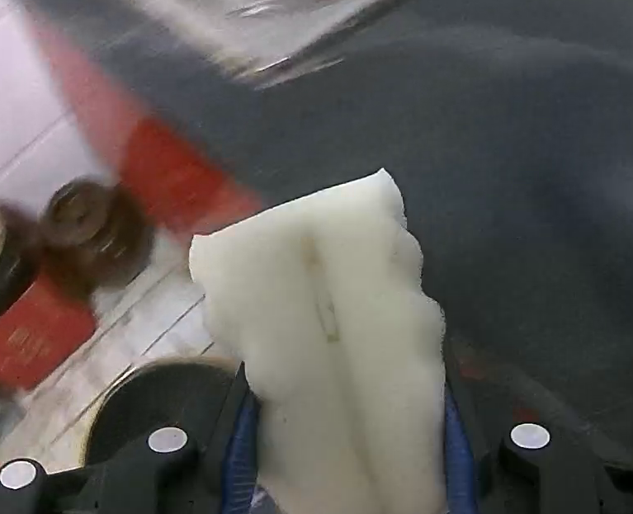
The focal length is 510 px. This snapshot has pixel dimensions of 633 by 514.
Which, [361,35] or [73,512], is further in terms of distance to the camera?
[361,35]

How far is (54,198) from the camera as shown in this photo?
98.4 cm

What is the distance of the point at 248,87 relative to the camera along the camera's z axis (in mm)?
315

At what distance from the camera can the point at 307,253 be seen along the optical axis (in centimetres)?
10.4

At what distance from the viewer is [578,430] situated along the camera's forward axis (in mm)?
210

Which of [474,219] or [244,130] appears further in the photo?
[244,130]

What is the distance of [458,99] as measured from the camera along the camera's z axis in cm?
30.3

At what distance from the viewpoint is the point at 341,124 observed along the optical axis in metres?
0.297

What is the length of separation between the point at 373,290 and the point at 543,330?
0.170 metres

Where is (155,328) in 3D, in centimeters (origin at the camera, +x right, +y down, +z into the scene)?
(-35.2, 16.0, 106.5)

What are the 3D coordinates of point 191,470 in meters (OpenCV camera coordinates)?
(-0.020, 0.035, 0.075)

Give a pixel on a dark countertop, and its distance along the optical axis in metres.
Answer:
(548,143), 0.286 metres

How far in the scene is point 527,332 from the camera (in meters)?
0.235

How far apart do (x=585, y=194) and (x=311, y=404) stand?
0.803 feet

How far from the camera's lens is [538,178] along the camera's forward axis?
0.275 meters

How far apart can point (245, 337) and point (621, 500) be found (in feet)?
0.247

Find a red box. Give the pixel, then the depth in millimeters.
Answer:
(27, 342), 890 millimeters

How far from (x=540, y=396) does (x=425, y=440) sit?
0.518 ft
